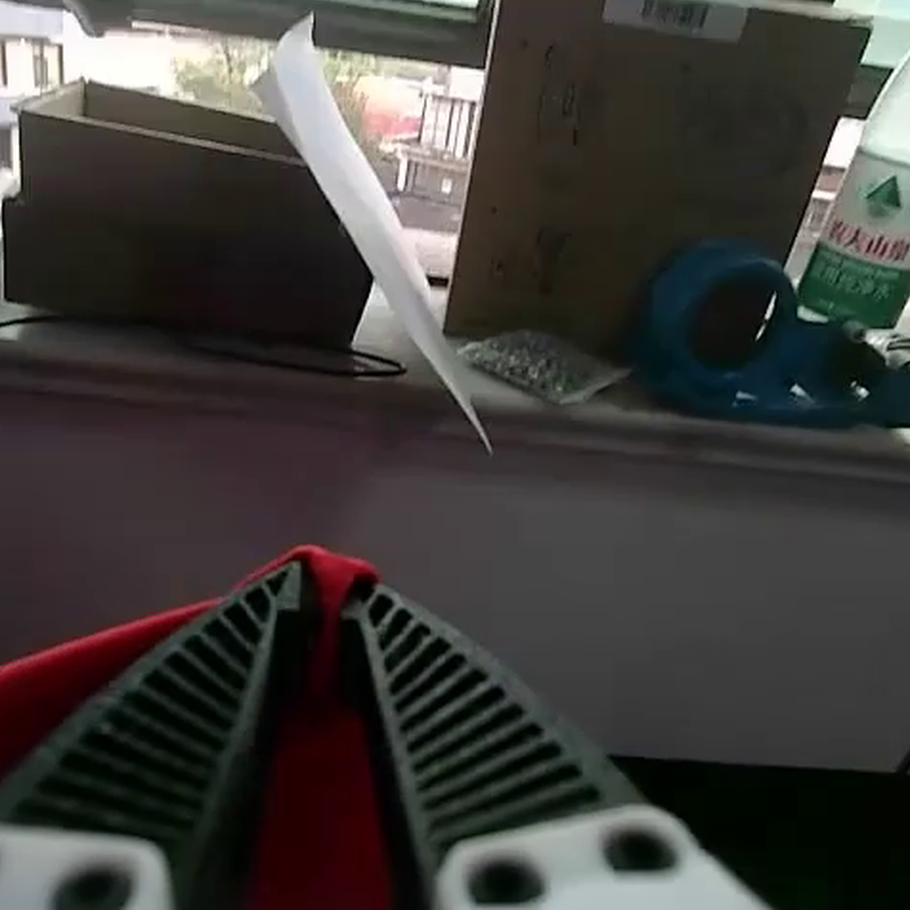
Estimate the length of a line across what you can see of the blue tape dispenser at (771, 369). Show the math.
Actual span ≈ 12.9 cm
Edges: (655, 282), (846, 425)
Span in the image = sqrt((846 - 655)^2 + (425 - 282)^2) = 239 px
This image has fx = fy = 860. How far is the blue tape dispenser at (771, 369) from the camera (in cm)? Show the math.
Depth = focal length * actual span / span in the image = 860 * 12.9 / 239 = 46.4 cm
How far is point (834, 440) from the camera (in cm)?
46.6
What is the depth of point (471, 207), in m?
0.47
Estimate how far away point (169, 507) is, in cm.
47.4
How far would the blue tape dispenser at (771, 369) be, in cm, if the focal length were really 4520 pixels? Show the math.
Depth = focal length * actual span / span in the image = 4520 * 12.9 / 239 = 244.0 cm
